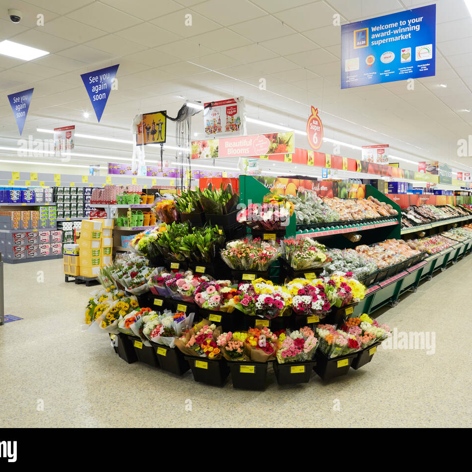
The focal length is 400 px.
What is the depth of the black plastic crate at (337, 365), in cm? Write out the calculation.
Opposite edges: (313, 367), (350, 367)
Real span ≈ 29.6 cm
Apparent span = 350 - 313 = 37 px
Depth = focal length · real span / apparent span = 400 · 29.6 / 37 = 320.0 cm
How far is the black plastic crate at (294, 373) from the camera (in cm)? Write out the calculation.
Opposite edges: (273, 365), (314, 364)
Real span ≈ 31.7 cm
Apparent span = √((314 - 273)² + (365 - 364)²) = 41 px
Depth = focal length · real span / apparent span = 400 · 31.7 / 41 = 309.3 cm
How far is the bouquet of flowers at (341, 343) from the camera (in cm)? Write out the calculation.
Opposite edges: (318, 341), (359, 341)
Real span ≈ 32.5 cm
Apparent span = 359 - 318 = 41 px
Depth = focal length · real span / apparent span = 400 · 32.5 / 41 = 317.1 cm
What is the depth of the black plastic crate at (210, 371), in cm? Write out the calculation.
Opposite edges: (190, 370), (229, 373)
Real span ≈ 30.0 cm
Apparent span = √((229 - 190)² + (373 - 370)²) = 39 px
Depth = focal length · real span / apparent span = 400 · 30.0 / 39 = 307.7 cm
